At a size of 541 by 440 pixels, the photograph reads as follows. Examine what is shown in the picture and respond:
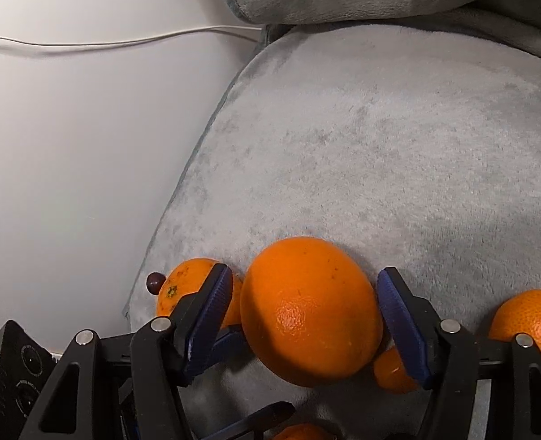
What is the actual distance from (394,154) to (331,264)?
0.073 meters

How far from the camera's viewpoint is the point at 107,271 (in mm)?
310

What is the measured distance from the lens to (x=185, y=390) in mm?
206

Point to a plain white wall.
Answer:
(53, 140)

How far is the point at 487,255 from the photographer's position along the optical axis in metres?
0.092

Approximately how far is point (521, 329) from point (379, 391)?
7.7cm

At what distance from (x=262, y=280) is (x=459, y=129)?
4.75 inches

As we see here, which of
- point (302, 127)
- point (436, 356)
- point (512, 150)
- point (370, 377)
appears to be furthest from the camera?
point (302, 127)

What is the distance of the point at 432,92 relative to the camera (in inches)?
4.87

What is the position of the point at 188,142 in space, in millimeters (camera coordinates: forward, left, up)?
(294, 94, 85)

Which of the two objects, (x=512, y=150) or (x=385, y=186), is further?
(x=385, y=186)

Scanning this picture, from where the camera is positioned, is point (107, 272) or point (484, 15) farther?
point (107, 272)

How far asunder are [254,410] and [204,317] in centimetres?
11.7

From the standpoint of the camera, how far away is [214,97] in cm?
28.2

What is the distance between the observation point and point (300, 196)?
17.4 cm

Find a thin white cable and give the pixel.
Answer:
(75, 43)

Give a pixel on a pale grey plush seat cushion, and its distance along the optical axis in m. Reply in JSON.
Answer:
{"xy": [434, 140], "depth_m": 0.120}

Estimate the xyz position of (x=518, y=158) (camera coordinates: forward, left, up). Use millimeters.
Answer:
(87, -113, 26)

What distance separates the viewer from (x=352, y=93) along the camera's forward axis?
0.163 meters

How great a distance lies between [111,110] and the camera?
230mm
